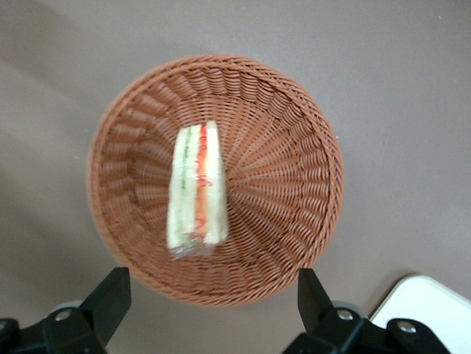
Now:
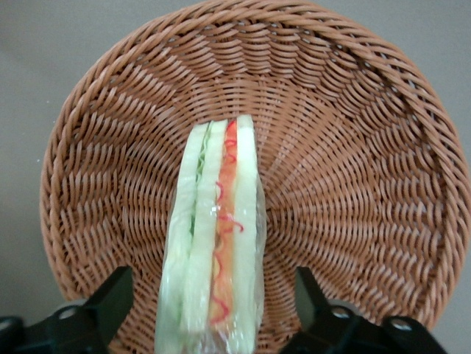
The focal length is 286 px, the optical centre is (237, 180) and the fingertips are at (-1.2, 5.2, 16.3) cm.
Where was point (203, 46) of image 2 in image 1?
[184, 81]
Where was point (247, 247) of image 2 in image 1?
[214, 193]
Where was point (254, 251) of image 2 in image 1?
[218, 195]
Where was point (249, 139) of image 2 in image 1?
[214, 135]
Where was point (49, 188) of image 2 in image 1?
[93, 171]
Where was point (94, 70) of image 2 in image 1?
[119, 99]
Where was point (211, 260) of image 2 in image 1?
[194, 201]
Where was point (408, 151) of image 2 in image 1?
[309, 137]
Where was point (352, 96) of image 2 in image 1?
[275, 106]
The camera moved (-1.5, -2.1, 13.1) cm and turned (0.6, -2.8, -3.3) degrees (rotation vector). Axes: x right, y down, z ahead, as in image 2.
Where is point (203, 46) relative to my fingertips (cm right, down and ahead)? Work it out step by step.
In image 1: (184, 81)
Lens distortion: small
With the camera's turn undone = (184, 81) rotated by (-0.6, 2.8, 3.3) degrees = (204, 83)
Disparity in y = 83 - 46 = 37 px
Pixels from centre = 83 - 180 = -97 px
Depth = (focal length * move down - pixels from centre * move ahead) / disparity = (286 * (-2.1) - (-97) * 13.1) / 37 = (-600.6 - (-1270.7)) / 37 = 670.1 / 37 = 18.1 cm
Right of the camera = (x - centre x) * depth / focal length = (203 - 237) * 18.1 / 286 = -2.2 cm
Down from the camera = (y - centre y) * depth / focal length = (46 - 180) * 18.1 / 286 = -8.5 cm
Offset = (right, down, depth) - fingertips = (-2.2, -8.5, 18.1) - (-1.2, 5.2, 16.3) = (-1.0, -13.7, 1.8) cm
Between the fingers? no
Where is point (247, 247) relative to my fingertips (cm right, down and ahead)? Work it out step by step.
In image 1: (214, 193)
Lens distortion: small
With the camera's turn undone = (214, 193) rotated by (-0.6, 2.8, 3.3) degrees = (227, 195)
Disparity in y = 195 - 247 = -52 px
Pixels from centre = 195 - 180 = 15 px
Depth = (focal length * move down - pixels from centre * move ahead) / disparity = (286 * (-2.1) - 15 * 13.1) / (-52) = (-600.6 - 196.5) / (-52) = -797.1 / (-52) = 15.3 cm
Right of the camera = (x - centre x) * depth / focal length = (247 - 237) * 15.3 / 286 = 0.5 cm
Down from the camera = (y - centre y) * depth / focal length = (247 - 180) * 15.3 / 286 = 3.6 cm
Offset = (right, down, depth) - fingertips = (0.5, 3.6, 15.3) - (-1.2, 5.2, 16.3) = (1.7, -1.6, -1.0) cm
Between the fingers? no
